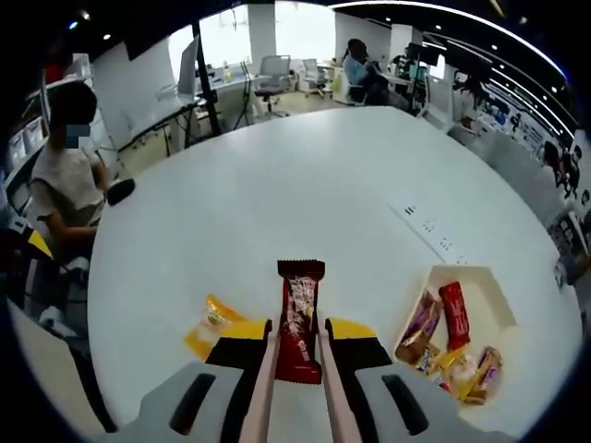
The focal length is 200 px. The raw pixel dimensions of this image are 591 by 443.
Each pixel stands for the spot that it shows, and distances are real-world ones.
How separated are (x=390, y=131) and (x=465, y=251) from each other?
17.07 inches

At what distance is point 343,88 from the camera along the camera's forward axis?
2841mm

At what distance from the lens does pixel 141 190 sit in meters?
0.353

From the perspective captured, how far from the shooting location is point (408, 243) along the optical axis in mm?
250

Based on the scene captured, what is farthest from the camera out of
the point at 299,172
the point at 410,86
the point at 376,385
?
the point at 410,86

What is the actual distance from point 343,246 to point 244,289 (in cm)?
13.7

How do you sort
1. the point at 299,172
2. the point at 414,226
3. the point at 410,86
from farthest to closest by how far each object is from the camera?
the point at 410,86, the point at 299,172, the point at 414,226

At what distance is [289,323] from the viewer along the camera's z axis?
12.6cm

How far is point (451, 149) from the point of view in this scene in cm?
47.1

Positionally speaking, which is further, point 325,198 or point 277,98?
point 277,98

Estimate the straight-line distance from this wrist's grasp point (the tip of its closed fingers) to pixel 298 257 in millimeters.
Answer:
116

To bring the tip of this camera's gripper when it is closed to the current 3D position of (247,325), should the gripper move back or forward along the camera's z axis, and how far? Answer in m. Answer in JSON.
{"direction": "back", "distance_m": 0.036}

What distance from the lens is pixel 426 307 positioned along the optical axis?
0.168 m

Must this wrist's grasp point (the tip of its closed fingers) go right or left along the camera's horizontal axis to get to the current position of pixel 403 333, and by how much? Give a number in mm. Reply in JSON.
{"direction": "right", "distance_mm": 88}

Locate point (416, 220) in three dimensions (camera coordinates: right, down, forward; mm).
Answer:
(192, -12, 277)

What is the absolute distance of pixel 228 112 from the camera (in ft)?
6.566

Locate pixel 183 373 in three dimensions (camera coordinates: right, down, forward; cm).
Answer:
(-4.2, 5.3, 4.7)

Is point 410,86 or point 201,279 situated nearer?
point 201,279

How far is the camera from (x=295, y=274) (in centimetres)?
15.0

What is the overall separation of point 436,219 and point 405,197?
2.74 inches

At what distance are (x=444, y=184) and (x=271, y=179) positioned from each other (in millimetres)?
378

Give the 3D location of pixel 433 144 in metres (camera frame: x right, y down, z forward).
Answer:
(0.434, -0.270, 0.480)

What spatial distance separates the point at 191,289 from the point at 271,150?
1.085 feet

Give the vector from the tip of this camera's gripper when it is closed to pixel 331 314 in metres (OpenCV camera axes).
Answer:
(0.023, 0.039, 0.068)

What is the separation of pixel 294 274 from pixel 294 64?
492.2cm

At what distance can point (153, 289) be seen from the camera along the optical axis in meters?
0.207
